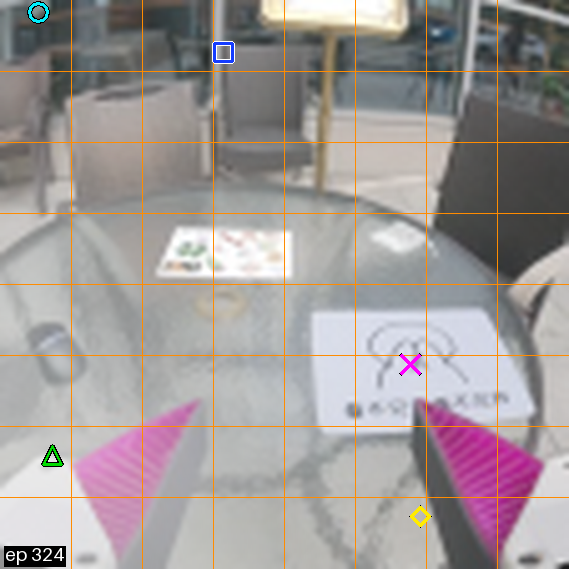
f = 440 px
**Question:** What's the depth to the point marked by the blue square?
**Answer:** The point marked by the blue square sits about 243.8 cm away.

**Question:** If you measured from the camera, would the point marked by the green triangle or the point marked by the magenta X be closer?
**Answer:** The point marked by the green triangle sits closer.

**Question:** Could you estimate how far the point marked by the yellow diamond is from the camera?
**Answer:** Close to 36.1 cm.

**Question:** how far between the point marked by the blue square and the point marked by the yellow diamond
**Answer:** About 269.5 cm.

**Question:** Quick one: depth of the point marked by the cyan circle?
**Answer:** It's about 251.2 cm away.

